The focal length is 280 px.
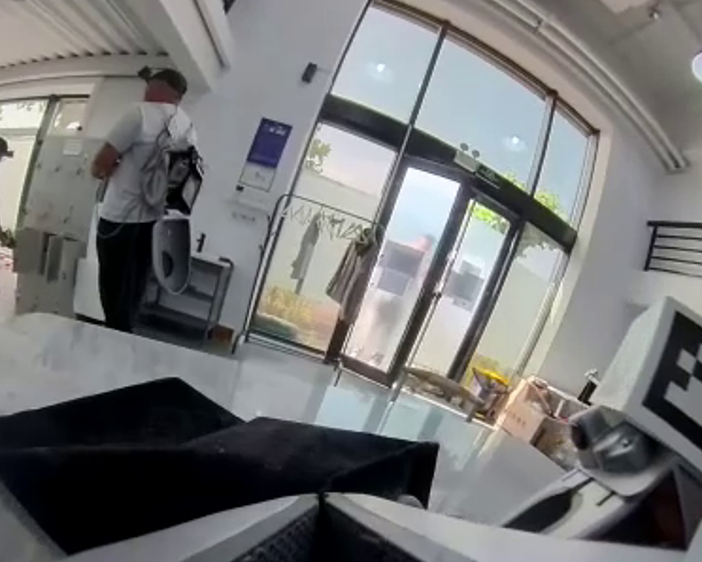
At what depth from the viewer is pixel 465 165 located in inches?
118.84

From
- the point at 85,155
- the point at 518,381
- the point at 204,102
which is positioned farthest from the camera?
the point at 518,381

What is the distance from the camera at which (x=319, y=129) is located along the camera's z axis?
2768 millimetres

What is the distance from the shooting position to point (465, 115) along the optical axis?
9.888 feet

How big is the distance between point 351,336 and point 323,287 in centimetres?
60.3

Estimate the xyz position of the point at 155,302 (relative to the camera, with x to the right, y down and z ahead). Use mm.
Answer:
(-1740, 118, 2225)

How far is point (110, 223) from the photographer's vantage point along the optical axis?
1153 mm

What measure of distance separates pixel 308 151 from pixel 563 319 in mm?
3401

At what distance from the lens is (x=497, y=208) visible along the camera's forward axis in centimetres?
313.6

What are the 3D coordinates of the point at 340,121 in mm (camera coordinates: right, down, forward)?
(-75, -1585, 2785)

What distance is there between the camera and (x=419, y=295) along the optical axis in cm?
305.0

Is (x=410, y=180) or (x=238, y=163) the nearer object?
(x=238, y=163)

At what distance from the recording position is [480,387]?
2938 millimetres

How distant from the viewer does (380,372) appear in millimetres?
2965

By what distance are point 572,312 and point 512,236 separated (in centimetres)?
121.3

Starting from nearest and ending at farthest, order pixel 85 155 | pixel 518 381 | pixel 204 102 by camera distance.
pixel 85 155 < pixel 204 102 < pixel 518 381

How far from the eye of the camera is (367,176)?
9.464 feet

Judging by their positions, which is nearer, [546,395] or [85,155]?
[85,155]

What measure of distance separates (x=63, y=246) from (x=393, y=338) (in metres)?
3.19

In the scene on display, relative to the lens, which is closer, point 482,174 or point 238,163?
point 238,163

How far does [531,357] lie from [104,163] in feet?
14.26

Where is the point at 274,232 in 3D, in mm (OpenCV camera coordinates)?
(-686, -456, 2595)

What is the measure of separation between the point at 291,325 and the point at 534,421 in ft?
8.88
